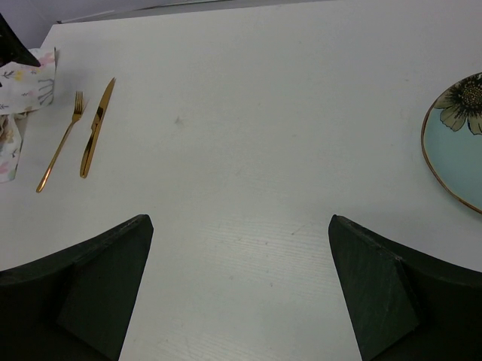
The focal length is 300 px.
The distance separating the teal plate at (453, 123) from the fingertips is 34.2 cm.
